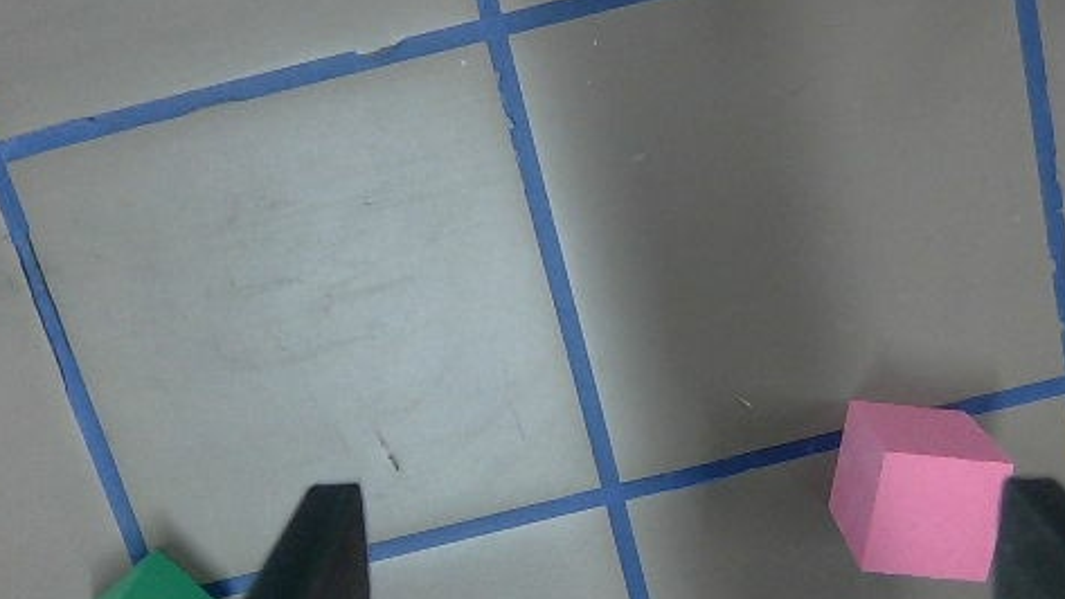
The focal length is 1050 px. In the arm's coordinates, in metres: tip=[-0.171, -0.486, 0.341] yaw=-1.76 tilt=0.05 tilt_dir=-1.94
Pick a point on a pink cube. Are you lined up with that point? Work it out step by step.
Pink cube: at (919, 478)
Spot straight below the gripper: (612, 167)
Offset right in the picture: about 0.134 m
Offset up in the picture: about -0.134 m
Picture right, in the arm's axes = (cos(yaw), sin(yaw)) = (cos(-1.76), sin(-1.76)) = (-0.188, -0.982)
Picture up, in the arm's axes = (-sin(yaw), cos(yaw)) = (0.982, -0.188)
Move = offset right * picture right + offset up * picture up = 0.134 * (-0.188, -0.982) + (-0.134) * (0.982, -0.188) = (-0.157, -0.106) m
Goal = tip + move = (-0.171, -0.486) + (-0.157, -0.106) = (-0.328, -0.592) m
Distance to move = sqrt((-0.157)^2 + (-0.106)^2) = 0.189 m
Lined up (within 0.02 m)? 0.189 >= 0.02, so no
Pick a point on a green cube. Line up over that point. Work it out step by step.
Green cube: at (160, 591)
Spot straight below the gripper: (612, 167)
Offset right in the picture: about -0.222 m
Offset up in the picture: about -0.197 m
Picture right, in the arm's axes = (cos(yaw), sin(yaw)) = (cos(-1.76), sin(-1.76)) = (-0.188, -0.982)
Picture up, in the arm's axes = (-sin(yaw), cos(yaw)) = (0.982, -0.188)
Move = offset right * picture right + offset up * picture up = -0.222 * (-0.188, -0.982) + (-0.197) * (0.982, -0.188) = (-0.152, 0.255) m
Goal = tip + move = (-0.171, -0.486) + (-0.152, 0.255) = (-0.323, -0.231) m
Distance to move = sqrt((-0.152)^2 + 0.255^2) = 0.297 m
Lined up before moving (within 0.02 m)? 0.297 >= 0.02, so no
